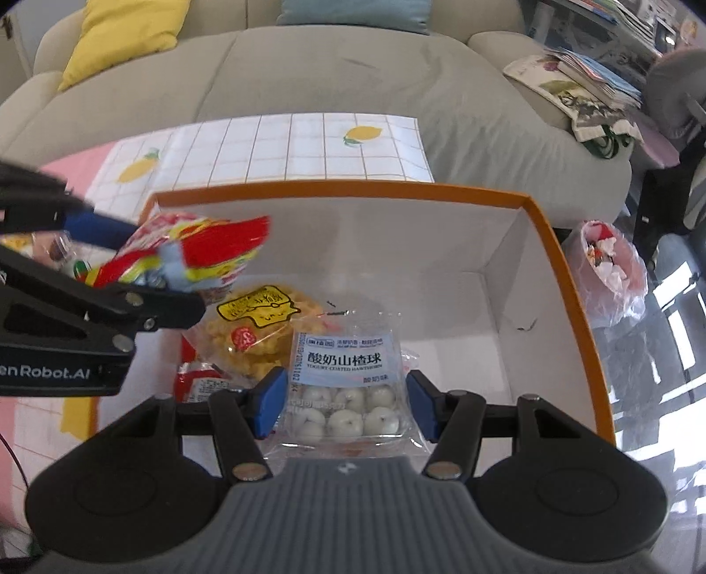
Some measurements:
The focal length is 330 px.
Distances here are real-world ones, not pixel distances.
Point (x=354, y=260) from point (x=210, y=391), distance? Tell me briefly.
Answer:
roughly 16.2 centimeters
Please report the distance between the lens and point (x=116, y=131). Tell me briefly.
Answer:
I'd say 44.5 centimeters.
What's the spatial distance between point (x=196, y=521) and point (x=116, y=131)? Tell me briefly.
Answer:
Close to 67.2 centimeters.
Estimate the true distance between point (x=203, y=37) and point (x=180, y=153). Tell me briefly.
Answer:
Just about 66.6 centimeters.
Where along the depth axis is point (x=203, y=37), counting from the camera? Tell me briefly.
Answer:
Roughly 68.5 centimeters from the viewpoint.
